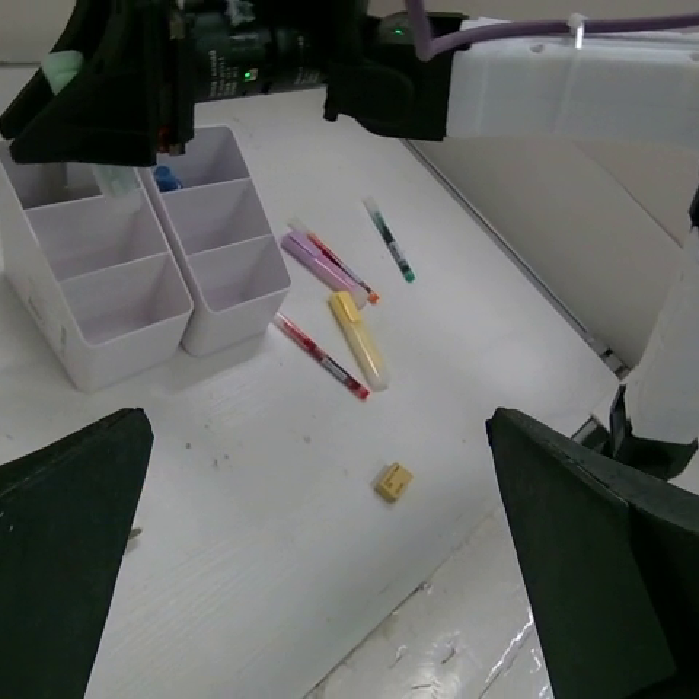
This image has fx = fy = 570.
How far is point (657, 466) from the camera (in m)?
0.52
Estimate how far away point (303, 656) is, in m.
0.42
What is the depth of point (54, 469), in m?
0.10
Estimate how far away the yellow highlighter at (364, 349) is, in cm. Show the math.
Real span ≈ 11.9 cm
Opposite edges: (336, 293), (385, 390)
Span in the image = √((385 − 336)² + (390 − 293)²) = 109 px
Depth = focal length × real span / span in the image = 570 × 11.9 / 109 = 62.2 cm
